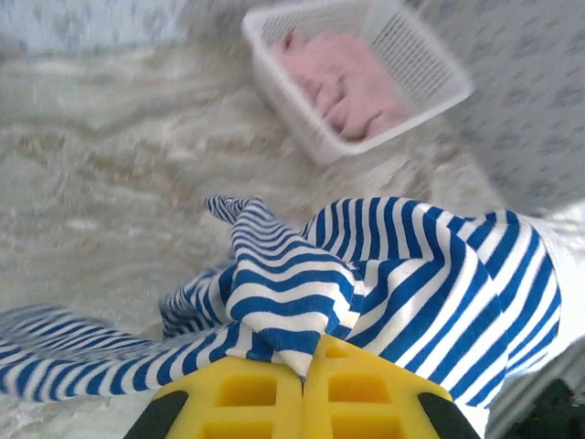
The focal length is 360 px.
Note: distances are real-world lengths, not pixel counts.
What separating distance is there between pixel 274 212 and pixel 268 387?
0.443 metres

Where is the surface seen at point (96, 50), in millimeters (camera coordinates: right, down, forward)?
(-295, -249, 521)

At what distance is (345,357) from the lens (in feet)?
0.250

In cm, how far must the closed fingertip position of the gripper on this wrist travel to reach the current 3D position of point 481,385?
5.2

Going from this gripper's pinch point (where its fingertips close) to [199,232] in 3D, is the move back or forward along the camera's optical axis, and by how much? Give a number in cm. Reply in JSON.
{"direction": "forward", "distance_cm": 37.0}

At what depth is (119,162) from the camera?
0.465m

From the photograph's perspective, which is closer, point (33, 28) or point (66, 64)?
point (33, 28)

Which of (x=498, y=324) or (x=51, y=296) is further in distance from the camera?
(x=51, y=296)

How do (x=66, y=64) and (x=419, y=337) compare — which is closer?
(x=419, y=337)

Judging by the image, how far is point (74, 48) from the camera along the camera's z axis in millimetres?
505

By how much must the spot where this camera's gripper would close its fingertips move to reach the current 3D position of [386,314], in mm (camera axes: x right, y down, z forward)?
(23, -9, 5)

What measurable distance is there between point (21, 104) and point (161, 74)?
0.187 metres

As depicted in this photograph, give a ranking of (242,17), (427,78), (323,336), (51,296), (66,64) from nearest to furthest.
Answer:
(323,336) < (51,296) < (66,64) < (242,17) < (427,78)

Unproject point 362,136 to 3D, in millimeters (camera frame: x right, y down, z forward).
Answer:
(104, -132, 569)

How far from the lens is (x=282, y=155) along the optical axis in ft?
1.832

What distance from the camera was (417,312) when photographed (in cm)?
9.7

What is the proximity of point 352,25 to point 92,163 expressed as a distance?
512 mm

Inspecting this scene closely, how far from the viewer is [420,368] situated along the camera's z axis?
95mm

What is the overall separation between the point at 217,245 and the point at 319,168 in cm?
21.0

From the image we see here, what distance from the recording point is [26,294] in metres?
0.371

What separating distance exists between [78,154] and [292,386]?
1.599ft

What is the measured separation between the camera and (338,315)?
0.274 feet

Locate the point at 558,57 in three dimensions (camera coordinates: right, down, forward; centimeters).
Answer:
(44.1, -27.5, 59.9)

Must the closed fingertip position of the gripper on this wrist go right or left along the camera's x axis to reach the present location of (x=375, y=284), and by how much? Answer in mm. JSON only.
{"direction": "right", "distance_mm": 21}

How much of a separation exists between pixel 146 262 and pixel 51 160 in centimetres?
17.5

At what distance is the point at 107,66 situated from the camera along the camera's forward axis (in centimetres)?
51.7

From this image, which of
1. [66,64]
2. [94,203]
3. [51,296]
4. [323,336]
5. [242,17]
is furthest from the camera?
[242,17]
